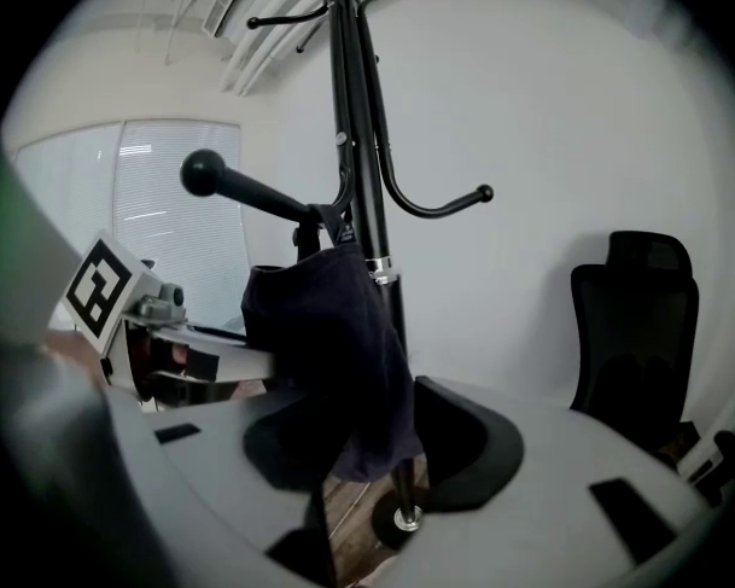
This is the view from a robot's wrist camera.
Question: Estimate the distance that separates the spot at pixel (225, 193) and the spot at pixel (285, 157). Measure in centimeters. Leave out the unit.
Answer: 169.8

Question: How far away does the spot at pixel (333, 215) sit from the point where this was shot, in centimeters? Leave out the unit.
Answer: 11.5

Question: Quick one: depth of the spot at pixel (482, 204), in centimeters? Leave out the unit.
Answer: 56.8

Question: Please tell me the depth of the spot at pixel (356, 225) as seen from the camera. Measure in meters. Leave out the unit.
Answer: 0.159

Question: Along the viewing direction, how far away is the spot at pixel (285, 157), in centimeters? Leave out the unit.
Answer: 122.0

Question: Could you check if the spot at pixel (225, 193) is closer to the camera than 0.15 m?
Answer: yes

